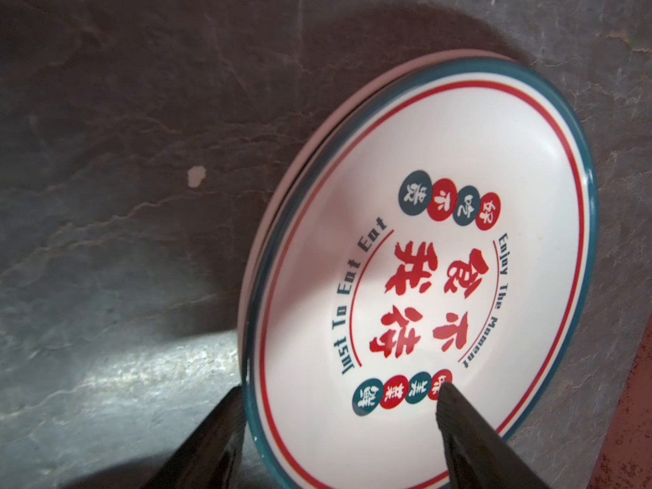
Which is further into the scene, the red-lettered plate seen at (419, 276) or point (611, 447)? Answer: point (611, 447)
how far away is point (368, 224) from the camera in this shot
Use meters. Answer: 0.113
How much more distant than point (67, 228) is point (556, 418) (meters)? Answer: 0.168
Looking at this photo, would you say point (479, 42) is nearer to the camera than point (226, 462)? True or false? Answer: False.
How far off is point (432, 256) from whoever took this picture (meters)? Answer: 0.132
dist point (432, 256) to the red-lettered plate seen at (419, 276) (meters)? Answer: 0.011
